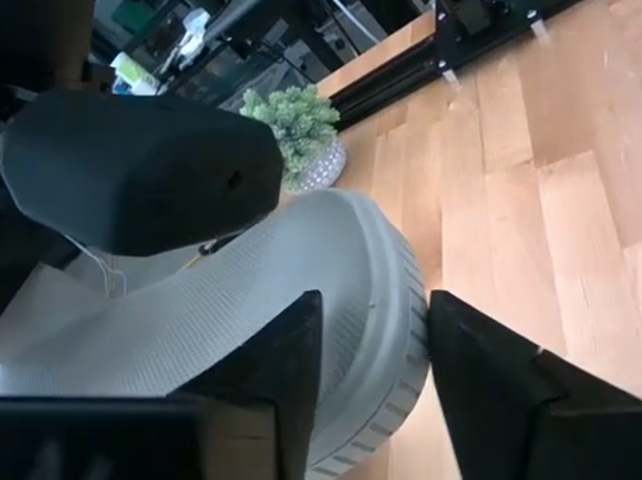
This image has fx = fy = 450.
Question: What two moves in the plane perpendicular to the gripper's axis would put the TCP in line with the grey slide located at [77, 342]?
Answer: left 11.1 centimetres and down 4.4 centimetres

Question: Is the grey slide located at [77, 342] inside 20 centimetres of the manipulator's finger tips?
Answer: yes

